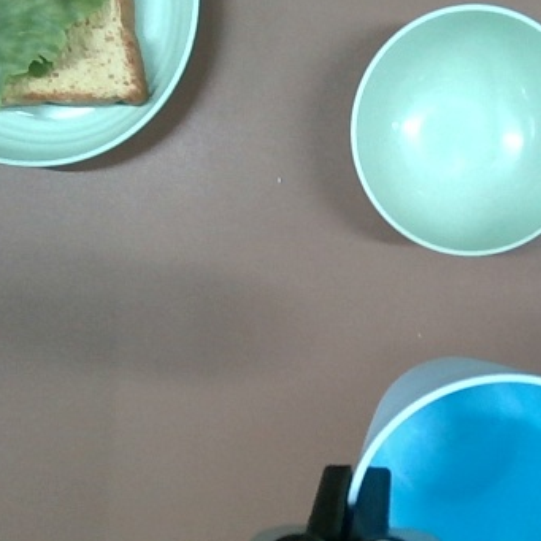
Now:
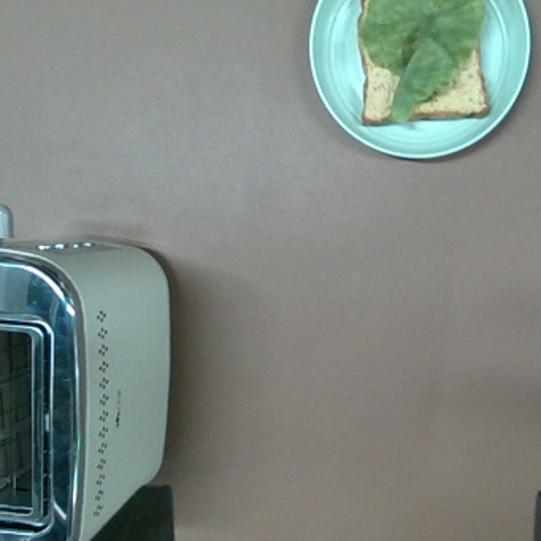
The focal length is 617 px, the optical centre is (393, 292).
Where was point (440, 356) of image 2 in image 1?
[103, 452]
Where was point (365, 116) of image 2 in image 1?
out of view
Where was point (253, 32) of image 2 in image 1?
out of view
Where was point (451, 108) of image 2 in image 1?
[80, 89]
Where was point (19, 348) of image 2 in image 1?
out of view
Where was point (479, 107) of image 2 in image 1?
[125, 88]
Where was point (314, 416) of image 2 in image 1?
out of view
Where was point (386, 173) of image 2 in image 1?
[2, 185]
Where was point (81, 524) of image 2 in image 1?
out of view
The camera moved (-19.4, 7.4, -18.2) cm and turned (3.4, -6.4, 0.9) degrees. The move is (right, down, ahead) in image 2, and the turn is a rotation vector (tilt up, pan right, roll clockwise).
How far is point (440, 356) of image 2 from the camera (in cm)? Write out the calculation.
In image 1: (103, 452)
Lens distortion: small
Without the rotation = (103, 452) rotated by (-3.4, 6.4, -0.9) degrees = (182, 488)
Disparity in x = 182 - 440 = -258 px
Pixels from centre = 182 - 393 = -211 px
Depth = (focal length * move right - pixels from centre * move ahead) / disparity = (617 * (-19.4) - (-211) * (-18.2)) / (-258) = (-11969.8 - 3840.2) / (-258) = -15810 / (-258) = 61.3 cm
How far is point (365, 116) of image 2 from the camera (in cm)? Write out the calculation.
In image 1: out of view, so can't triangulate
Estimated depth: about 56.3 cm
